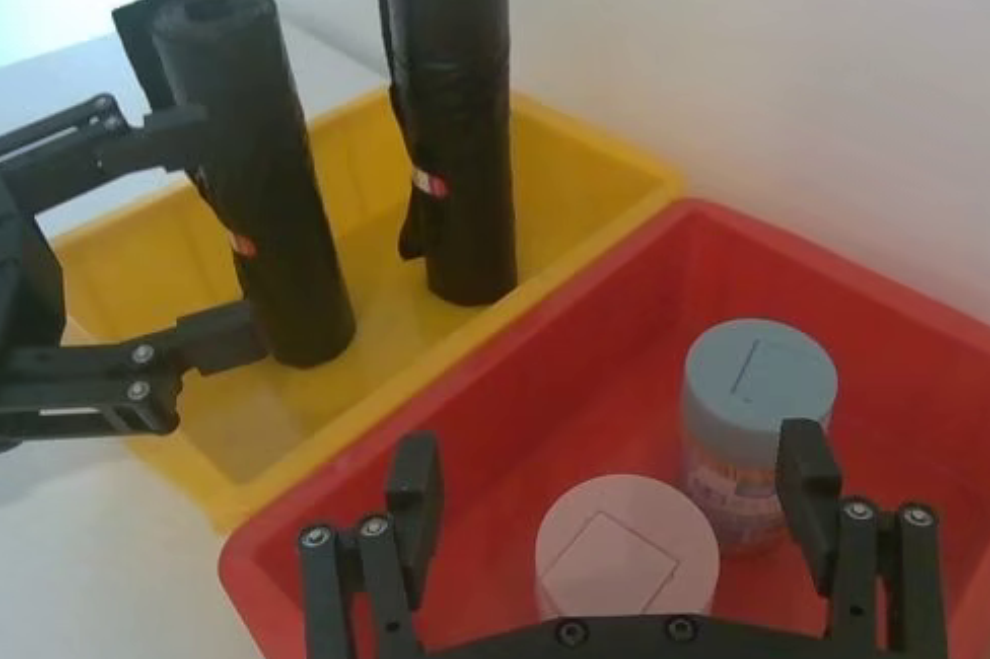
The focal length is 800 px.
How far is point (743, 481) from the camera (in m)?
0.258
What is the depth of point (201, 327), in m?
0.191
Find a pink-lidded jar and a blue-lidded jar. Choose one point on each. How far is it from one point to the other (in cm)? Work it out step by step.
Pink-lidded jar: pixel (625, 552), depth ~ 20.9 cm
Blue-lidded jar: pixel (757, 400), depth ~ 24.8 cm
Difference across the image ~ 5.6 cm
Depth difference = 24.8 - 20.9 = 3.9 cm
Distance = sqrt(difference across the image**2 + depth difference**2) = sqrt(5.6**2 + 3.9**2) = 6.8 cm
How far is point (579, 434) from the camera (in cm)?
33.6
